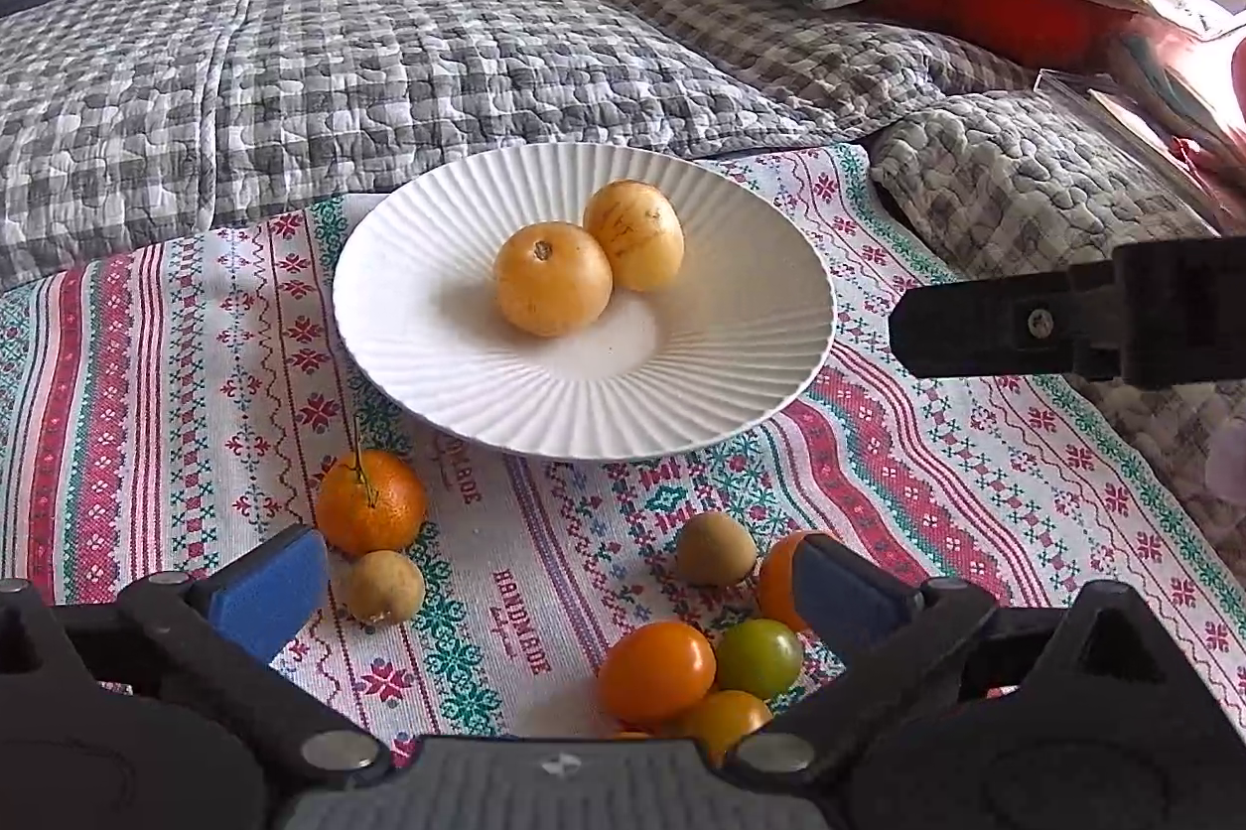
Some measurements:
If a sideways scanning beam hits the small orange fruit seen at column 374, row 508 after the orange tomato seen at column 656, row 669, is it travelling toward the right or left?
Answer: left
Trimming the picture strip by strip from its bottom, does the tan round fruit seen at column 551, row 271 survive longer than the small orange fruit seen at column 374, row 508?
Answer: yes
